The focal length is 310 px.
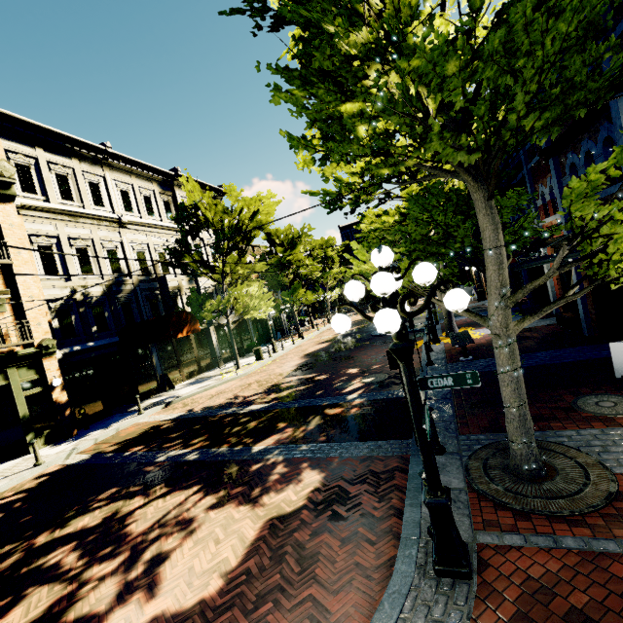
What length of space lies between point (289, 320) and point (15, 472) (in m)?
28.5

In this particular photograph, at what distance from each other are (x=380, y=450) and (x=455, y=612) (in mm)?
3504

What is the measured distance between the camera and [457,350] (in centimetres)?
1219

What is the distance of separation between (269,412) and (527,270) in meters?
16.2

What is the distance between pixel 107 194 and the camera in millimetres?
17766

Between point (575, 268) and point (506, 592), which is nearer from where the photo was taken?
point (506, 592)

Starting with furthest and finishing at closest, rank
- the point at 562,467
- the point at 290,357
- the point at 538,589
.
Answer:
the point at 290,357 > the point at 562,467 > the point at 538,589

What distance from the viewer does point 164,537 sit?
17.8ft

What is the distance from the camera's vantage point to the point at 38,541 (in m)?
6.24

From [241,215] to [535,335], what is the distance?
49.9 feet

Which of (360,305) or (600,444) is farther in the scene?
(360,305)

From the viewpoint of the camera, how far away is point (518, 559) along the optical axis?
3.47 m

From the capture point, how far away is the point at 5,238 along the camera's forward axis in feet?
40.6

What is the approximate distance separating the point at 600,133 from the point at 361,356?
1137cm

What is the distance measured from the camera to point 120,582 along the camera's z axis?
4.66 metres

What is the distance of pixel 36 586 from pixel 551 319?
57.1 feet

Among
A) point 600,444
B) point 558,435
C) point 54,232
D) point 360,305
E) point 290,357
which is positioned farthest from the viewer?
point 360,305

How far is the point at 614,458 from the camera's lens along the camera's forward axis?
15.0 ft

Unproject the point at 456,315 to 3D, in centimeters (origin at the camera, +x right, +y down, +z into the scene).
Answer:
(941, 29, 2028)

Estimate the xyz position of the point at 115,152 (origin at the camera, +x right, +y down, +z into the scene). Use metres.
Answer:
(-11.26, -9.13, 17.88)

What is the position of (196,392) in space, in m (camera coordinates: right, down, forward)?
(-5.93, 4.18, 16.02)

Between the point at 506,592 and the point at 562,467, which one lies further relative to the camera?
the point at 562,467

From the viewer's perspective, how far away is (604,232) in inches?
134
